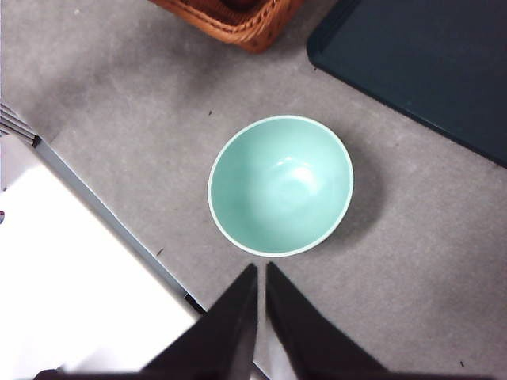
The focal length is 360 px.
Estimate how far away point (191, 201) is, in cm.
37.0
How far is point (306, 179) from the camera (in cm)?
33.8
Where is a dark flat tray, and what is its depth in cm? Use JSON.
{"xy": [420, 71], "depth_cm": 33.9}
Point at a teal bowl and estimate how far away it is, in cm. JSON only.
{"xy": [281, 184], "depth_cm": 34.4}
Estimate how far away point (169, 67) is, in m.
0.437
